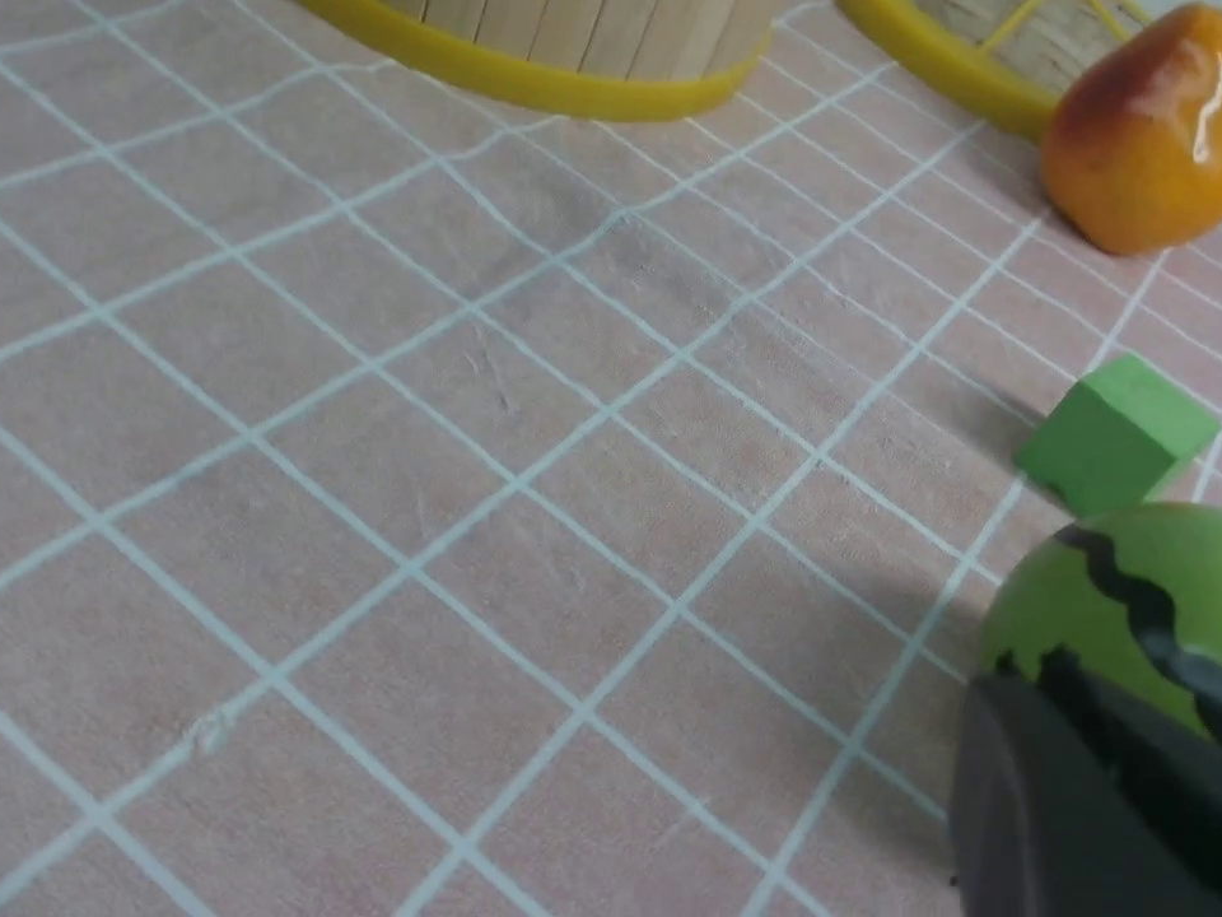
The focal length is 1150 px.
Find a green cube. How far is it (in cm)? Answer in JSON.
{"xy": [1127, 431], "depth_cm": 31.7}
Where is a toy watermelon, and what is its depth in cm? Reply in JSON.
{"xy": [1199, 609], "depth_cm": 21.0}
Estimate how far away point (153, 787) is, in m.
0.20
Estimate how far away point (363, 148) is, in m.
0.34
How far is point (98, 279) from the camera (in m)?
0.27
